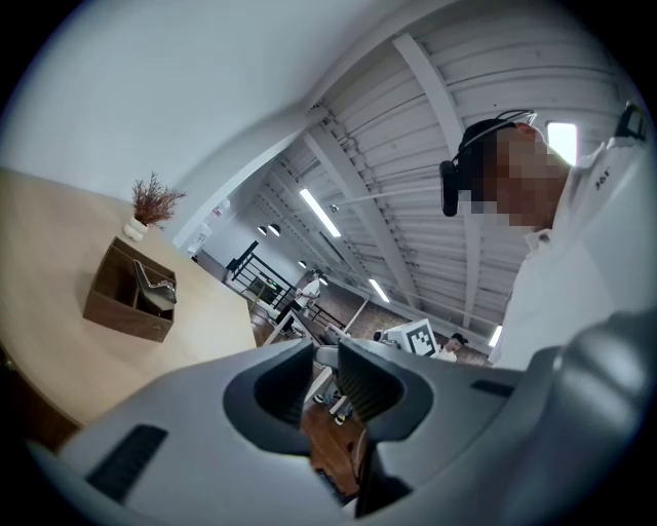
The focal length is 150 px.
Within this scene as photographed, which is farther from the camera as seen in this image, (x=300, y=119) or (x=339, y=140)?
(x=339, y=140)

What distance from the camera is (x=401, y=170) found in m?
1.684

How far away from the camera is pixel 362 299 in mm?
4671

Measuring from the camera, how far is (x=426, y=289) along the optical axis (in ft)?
11.651

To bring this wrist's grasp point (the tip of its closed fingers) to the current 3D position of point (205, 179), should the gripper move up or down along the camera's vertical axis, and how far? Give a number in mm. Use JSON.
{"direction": "up", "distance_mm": 785}

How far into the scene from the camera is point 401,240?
9.243 feet

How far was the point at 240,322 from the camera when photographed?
0.656 meters

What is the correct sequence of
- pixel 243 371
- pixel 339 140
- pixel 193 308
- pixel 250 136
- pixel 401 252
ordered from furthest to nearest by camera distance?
1. pixel 401 252
2. pixel 339 140
3. pixel 250 136
4. pixel 193 308
5. pixel 243 371

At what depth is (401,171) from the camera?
1694 mm

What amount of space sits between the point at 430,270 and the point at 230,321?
344.0cm

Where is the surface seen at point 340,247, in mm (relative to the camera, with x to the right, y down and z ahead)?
(309, -457, 4324)

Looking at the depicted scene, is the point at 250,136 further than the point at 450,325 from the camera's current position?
No

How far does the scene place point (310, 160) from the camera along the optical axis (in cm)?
256.3

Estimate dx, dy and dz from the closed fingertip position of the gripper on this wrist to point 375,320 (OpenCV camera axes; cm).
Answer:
(138.3, 167.2, 433.5)

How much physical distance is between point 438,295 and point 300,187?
436.1cm

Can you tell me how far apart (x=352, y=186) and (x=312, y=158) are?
1054 mm

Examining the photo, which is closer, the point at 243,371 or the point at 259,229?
the point at 243,371

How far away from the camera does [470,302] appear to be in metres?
2.205

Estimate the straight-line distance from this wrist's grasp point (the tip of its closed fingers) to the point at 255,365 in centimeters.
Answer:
6.2

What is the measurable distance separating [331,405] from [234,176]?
9.471 ft

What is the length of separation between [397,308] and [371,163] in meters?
4.045

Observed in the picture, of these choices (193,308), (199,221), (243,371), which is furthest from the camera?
(199,221)

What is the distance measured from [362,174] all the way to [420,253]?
5.911 ft

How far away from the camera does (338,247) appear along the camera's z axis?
4301 millimetres

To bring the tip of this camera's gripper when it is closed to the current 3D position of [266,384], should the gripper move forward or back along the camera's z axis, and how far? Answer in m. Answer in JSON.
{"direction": "back", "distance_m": 0.041}

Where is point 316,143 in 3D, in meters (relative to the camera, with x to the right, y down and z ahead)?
(-0.164, -1.565, 1.721)

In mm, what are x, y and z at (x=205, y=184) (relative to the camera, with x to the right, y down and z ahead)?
(-1074, -687, 1052)
